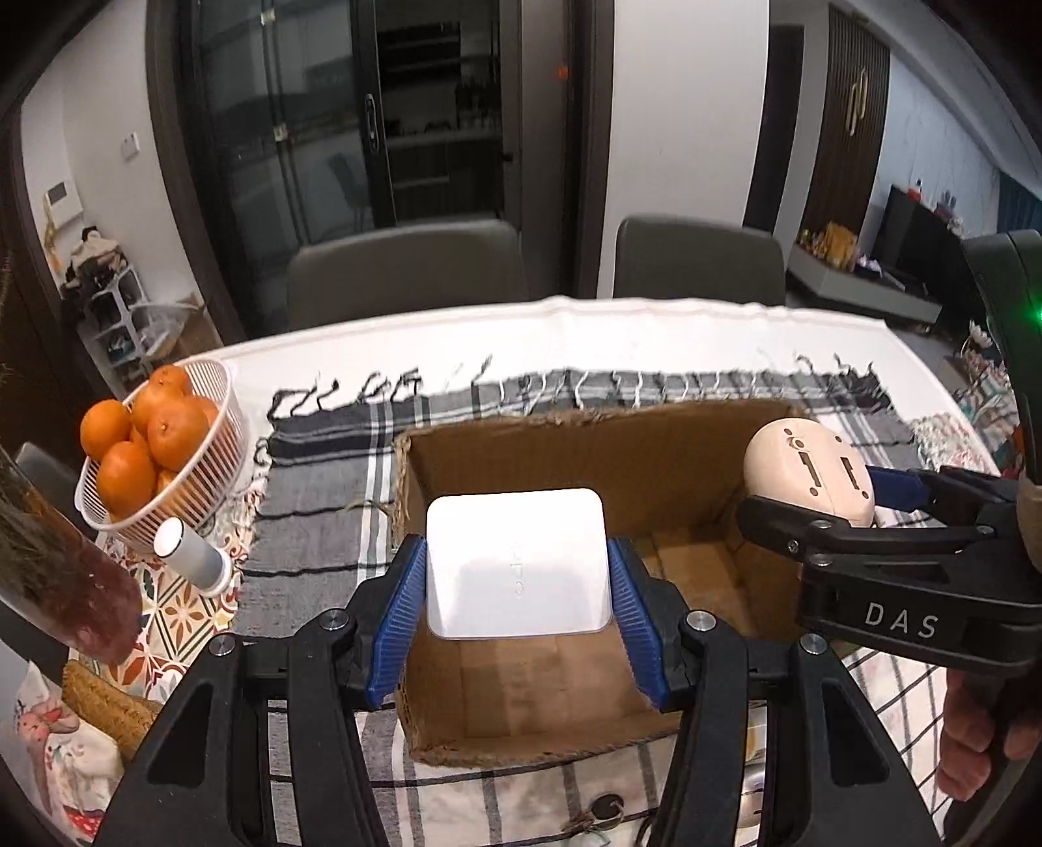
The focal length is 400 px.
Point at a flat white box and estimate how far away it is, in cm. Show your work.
Pixel: (518, 564)
Endpoints: (426, 569), (608, 560)
Span in the image = √((608 − 426)² + (569 − 560)²) = 182 px
Physical span ≈ 5.2 cm
Distance = focal length × physical span / span in the image = 400 × 5.2 / 182 = 11.4 cm
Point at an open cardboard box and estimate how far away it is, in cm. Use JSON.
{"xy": [574, 450], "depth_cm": 21.2}
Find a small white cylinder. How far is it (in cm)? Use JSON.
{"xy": [193, 551], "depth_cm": 24.1}
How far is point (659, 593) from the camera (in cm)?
8.6
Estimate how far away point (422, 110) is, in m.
2.333
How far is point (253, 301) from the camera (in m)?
1.364
